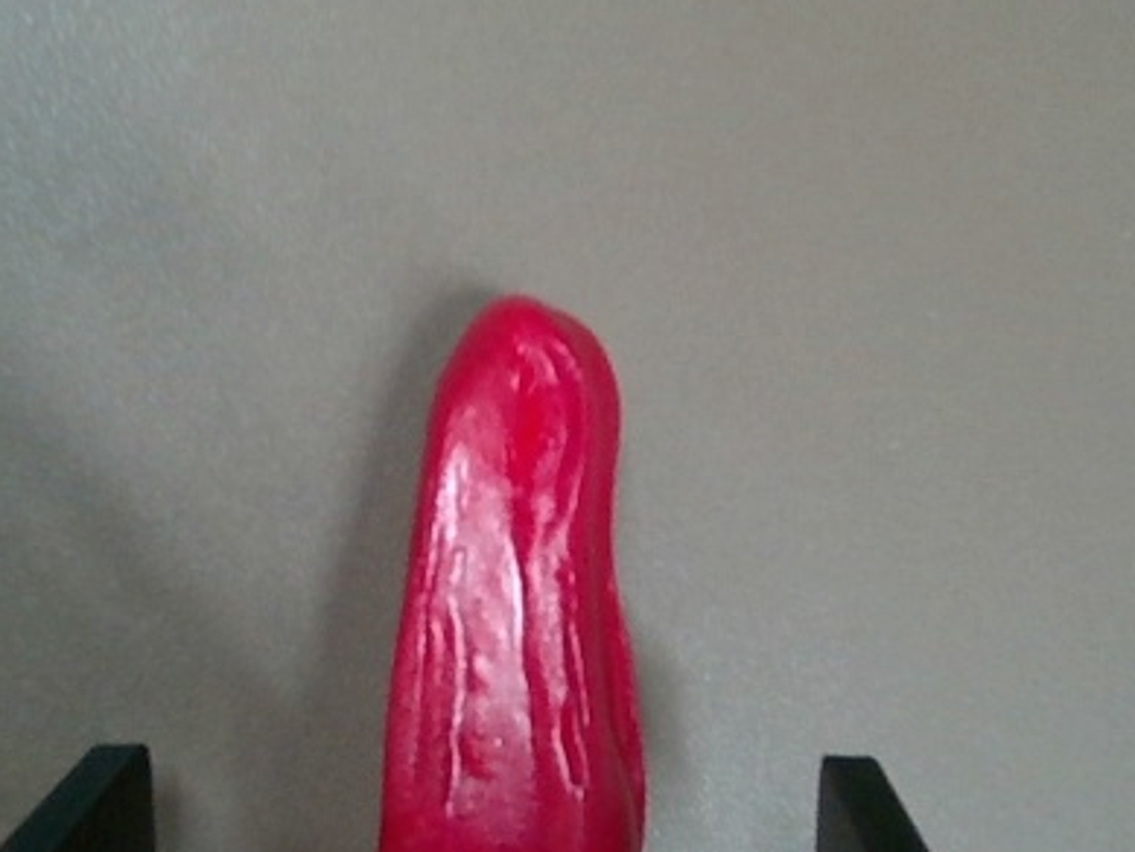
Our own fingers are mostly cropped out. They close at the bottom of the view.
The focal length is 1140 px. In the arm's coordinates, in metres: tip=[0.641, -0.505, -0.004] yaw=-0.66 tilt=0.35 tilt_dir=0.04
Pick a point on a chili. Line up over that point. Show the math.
Chili: at (523, 649)
Where the gripper would land: (486, 822)
Offset right in the image ~ -0.001 m
Offset up in the image ~ 0.027 m
Image right, in the arm's axes = (cos(yaw), sin(yaw)) = (cos(-0.66), sin(-0.66)) = (0.790, -0.613)
Image up, in the arm's axes = (-sin(yaw), cos(yaw)) = (0.613, 0.790)
Move = offset right * image right + offset up * image up = -0.001 * (0.790, -0.613) + 0.027 * (0.613, 0.790) = (0.016, 0.022) m
New position = tip + move = (0.641, -0.505) + (0.016, 0.022) = (0.657, -0.483) m
Length of the move = sqrt(0.016**2 + 0.022**2) = 0.027 m
Lined up before the move (within 0.02 m)? 0.027 >= 0.02, so no
